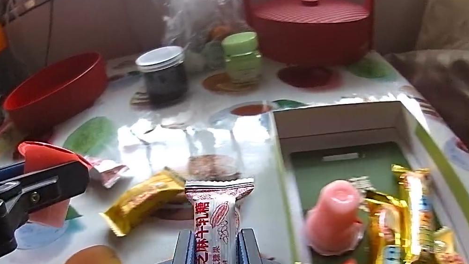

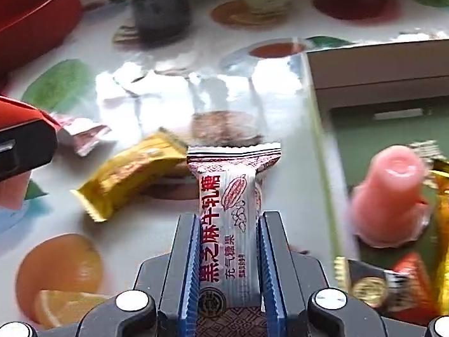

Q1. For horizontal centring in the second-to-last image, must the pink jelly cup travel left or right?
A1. Left.

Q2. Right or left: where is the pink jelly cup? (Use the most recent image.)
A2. Right.

